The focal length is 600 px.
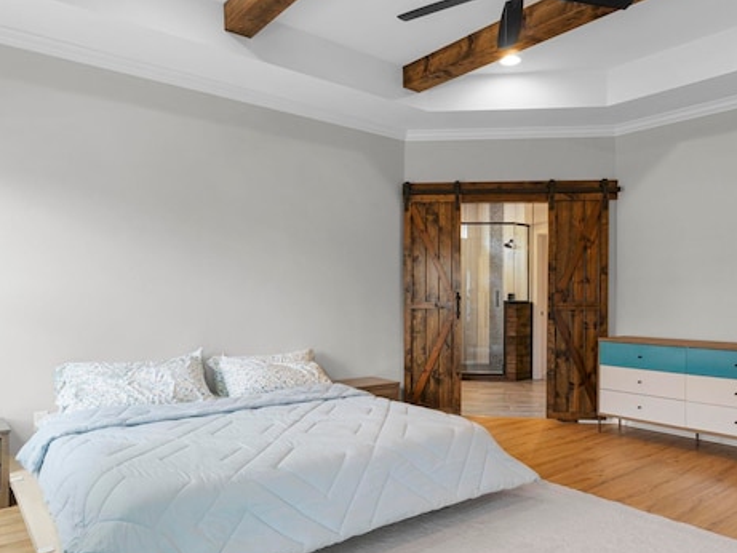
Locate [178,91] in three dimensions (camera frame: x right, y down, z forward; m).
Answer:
(-1.34, -1.31, 4.40)

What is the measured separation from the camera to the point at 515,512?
3.03m

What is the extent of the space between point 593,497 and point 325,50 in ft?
11.5

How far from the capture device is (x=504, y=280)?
8.22m

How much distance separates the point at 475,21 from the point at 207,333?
2881 mm

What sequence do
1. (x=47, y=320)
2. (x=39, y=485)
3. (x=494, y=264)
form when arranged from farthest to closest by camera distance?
(x=494, y=264) → (x=47, y=320) → (x=39, y=485)

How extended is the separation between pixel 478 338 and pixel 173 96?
17.2 ft

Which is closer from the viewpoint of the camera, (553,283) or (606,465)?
(606,465)

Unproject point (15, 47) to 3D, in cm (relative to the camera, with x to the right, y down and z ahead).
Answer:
(-212, -138, 381)

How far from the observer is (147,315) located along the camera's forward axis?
4196 millimetres

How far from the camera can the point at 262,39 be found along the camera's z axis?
413cm

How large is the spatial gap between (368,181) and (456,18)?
5.87ft

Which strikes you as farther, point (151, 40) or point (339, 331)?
point (339, 331)

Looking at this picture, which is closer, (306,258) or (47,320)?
(47,320)

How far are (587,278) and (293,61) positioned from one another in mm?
3208

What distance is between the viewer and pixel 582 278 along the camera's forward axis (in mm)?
5460

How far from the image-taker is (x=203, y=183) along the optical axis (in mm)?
4494

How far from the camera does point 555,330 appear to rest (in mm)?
5510

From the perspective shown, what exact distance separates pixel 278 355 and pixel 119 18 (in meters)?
2.42

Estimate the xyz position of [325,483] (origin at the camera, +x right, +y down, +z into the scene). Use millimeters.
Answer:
(-179, 872, 2487)

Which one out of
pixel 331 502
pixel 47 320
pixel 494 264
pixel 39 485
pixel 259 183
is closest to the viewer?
pixel 331 502

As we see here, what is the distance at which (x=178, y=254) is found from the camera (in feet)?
14.3

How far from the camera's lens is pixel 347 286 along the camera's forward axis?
5.27 meters
